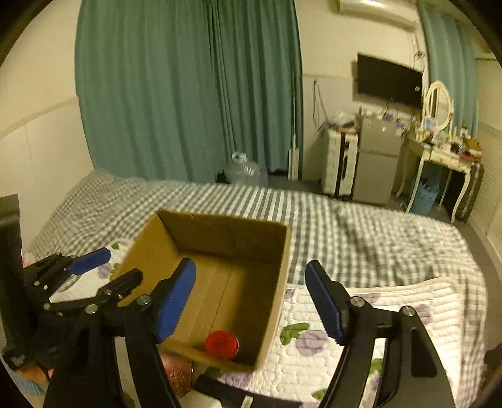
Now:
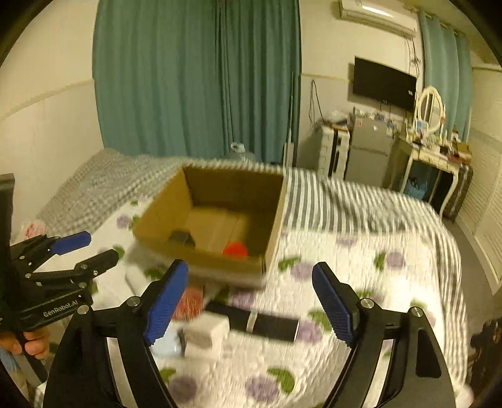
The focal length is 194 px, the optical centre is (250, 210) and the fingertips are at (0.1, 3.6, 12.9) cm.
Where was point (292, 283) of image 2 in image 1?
[297, 358]
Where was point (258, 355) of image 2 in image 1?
out of view
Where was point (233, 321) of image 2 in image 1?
[225, 404]
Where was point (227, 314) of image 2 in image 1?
[218, 397]
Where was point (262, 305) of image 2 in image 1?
[259, 384]
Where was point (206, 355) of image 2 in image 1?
out of view
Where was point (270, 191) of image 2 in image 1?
[270, 242]
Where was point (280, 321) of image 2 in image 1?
[281, 403]
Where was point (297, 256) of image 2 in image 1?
[304, 324]
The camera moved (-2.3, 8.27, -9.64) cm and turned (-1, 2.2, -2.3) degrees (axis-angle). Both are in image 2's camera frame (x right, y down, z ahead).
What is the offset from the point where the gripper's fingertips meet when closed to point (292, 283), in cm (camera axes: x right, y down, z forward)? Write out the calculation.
Same point in image 1: (297, 358)
Lens distortion: too large to triangulate
Estimated depth ≈ 31.1 cm
Right of the camera ≈ 7.2 cm
Down from the camera ≈ 12.4 cm
From the fingertips = (right, down, depth) − fingertips = (7.2, 12.4, 31.1) − (0.1, 3.6, 12.9) = (7.1, 8.8, 18.2) cm
Between the fingers? no
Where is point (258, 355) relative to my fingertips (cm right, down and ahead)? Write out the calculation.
Same point in image 1: out of view, so can't triangulate
Estimated depth ≈ 21.8 cm
Right of the camera ≈ 1.1 cm
Down from the camera ≈ 20.3 cm
From the fingertips = (right, down, depth) − fingertips = (1.1, 20.3, 21.8) − (0.1, 3.6, 12.9) = (1.0, 16.7, 8.9) cm
Between the fingers? no
